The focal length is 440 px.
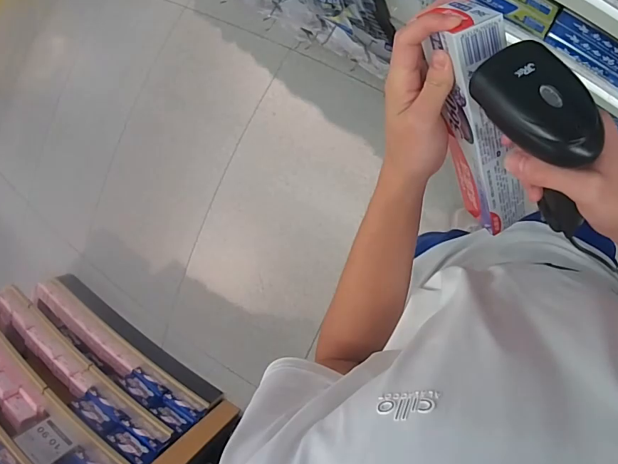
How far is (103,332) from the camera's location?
1662 mm

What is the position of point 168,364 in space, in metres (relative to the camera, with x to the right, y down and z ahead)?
(-0.607, 0.510, 1.688)

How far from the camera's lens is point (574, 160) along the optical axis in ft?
0.759

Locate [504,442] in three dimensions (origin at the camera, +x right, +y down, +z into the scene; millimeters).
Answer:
(88, 100, 175)

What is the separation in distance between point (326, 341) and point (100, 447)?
1087mm

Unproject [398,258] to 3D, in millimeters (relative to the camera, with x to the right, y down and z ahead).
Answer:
(83, 25, 402)

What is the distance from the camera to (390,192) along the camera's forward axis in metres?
0.360

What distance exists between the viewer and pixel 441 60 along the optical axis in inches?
11.31

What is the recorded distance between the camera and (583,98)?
224 millimetres

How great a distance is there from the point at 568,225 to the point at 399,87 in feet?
0.601

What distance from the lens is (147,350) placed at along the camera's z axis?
5.619 ft

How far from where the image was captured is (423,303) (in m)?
0.398

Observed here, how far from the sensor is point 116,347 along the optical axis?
1581 millimetres

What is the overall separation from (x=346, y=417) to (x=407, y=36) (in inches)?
9.88

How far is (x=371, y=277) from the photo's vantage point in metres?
0.406
